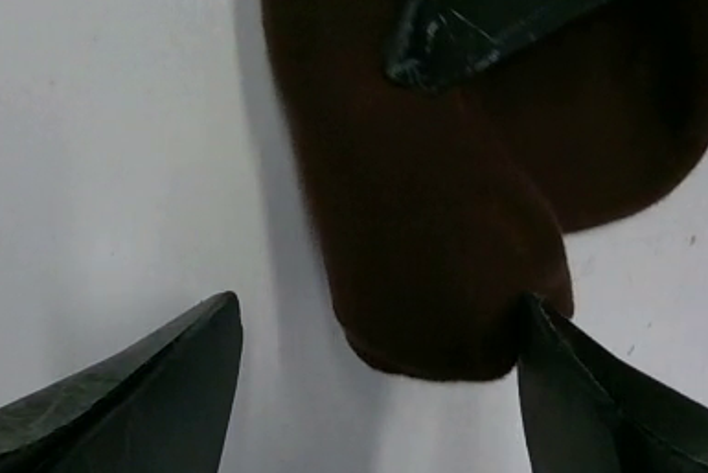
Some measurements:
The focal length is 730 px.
What advance is still needed to bring the fingertips level with the dark brown sock near (442, 197)? Give it in centimetres. Number only.
2.2

sideways move needed to align with the dark brown sock near (442, 197)? Give it in centimetres.
right: 1.4

